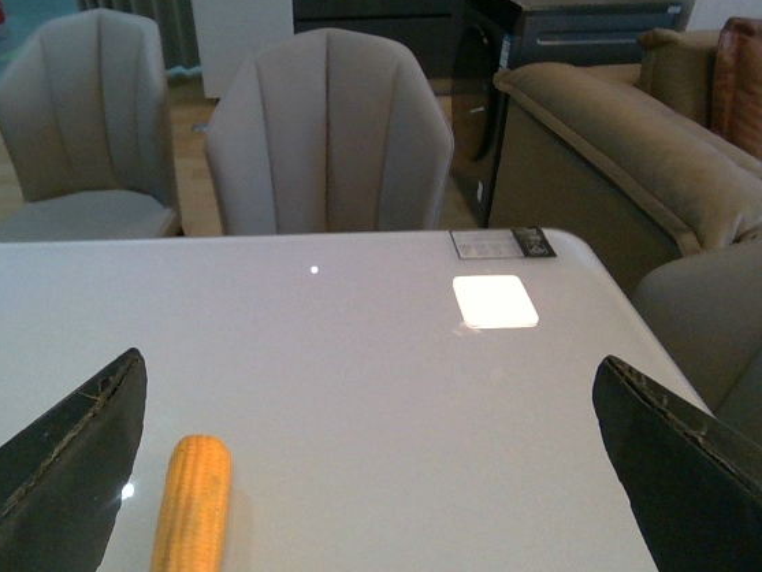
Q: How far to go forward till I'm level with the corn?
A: ~6.0 inches
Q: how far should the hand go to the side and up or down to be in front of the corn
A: left by 3.9 inches / down by 11.0 inches
